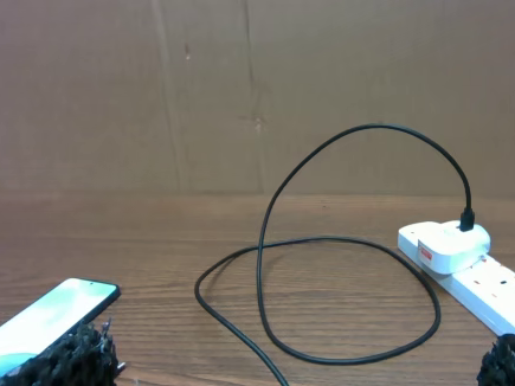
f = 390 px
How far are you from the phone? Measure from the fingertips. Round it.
0.39 m
